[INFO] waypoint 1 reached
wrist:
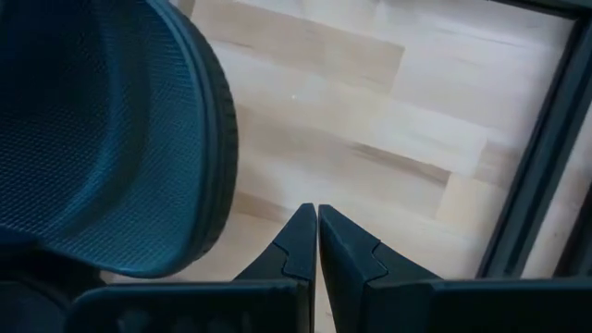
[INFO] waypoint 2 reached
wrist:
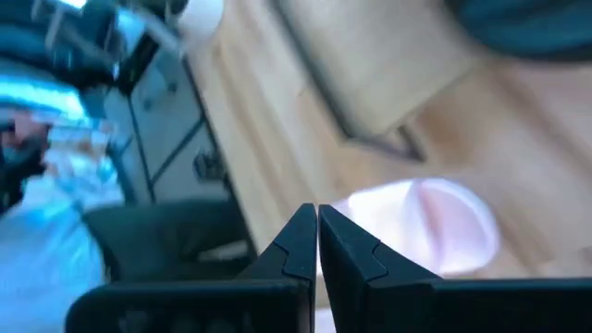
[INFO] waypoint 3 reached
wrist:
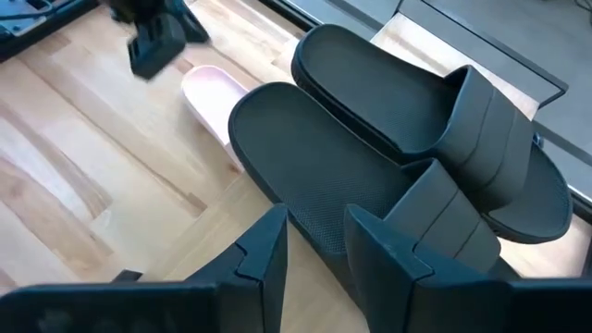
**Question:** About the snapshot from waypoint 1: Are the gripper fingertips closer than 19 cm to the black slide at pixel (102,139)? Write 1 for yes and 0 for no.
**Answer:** 1

